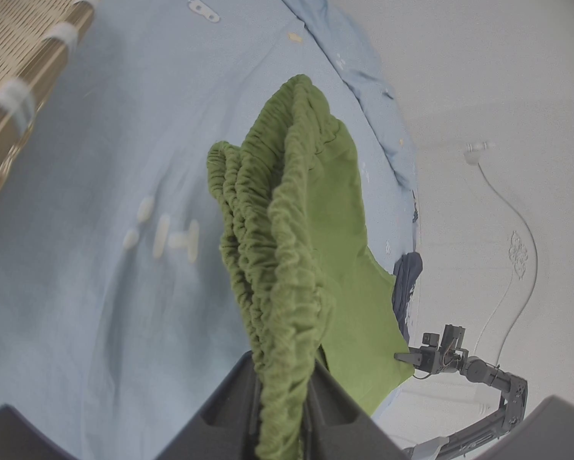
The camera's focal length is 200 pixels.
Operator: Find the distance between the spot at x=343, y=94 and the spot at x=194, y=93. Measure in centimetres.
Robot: Roughly 38.3cm
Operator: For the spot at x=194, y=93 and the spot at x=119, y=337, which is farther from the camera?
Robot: The spot at x=194, y=93
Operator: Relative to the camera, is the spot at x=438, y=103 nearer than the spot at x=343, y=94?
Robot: No
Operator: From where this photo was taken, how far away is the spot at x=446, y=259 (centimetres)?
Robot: Roughly 83.1cm
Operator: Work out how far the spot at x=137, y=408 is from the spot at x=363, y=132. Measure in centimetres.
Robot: Roughly 60.8cm
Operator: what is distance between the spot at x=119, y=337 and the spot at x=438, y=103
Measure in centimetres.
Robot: Roughly 199.2cm
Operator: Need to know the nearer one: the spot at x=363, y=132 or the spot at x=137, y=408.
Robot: The spot at x=137, y=408
